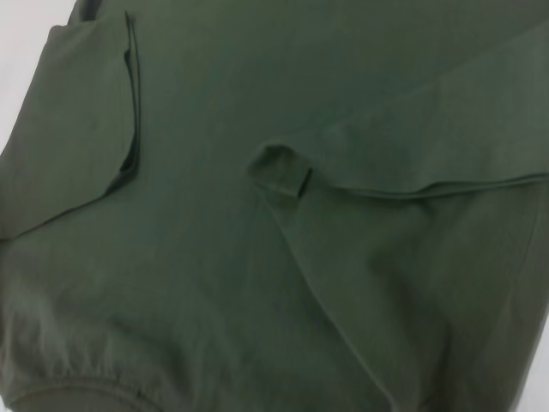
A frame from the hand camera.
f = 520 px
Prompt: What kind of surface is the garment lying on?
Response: It is lying on a plain white surface.

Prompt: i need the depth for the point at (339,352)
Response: 24.7 cm

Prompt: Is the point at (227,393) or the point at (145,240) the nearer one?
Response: the point at (227,393)

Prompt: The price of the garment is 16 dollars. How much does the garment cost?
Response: The garment costs 16 dollars.

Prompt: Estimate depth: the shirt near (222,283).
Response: 29.9 cm

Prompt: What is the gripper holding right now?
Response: No gripper can be seen in the photo, so nothing is seen being held.

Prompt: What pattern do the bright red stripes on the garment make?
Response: The garment has no red stripes; it is plain dark green.

